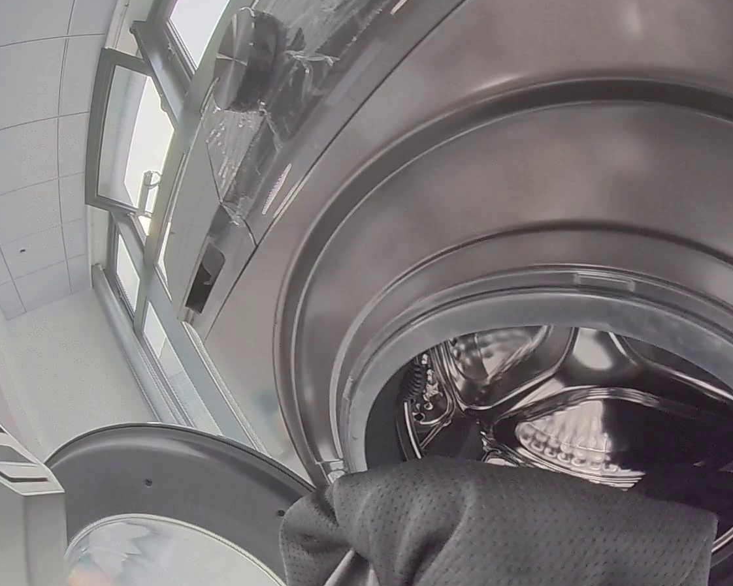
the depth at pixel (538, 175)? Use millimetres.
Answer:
117
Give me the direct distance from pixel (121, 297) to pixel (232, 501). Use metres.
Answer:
3.665
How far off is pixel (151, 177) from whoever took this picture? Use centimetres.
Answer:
198.6
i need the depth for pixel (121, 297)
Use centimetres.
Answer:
305.3
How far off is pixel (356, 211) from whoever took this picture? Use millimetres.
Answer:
179
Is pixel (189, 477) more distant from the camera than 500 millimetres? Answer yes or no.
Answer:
no
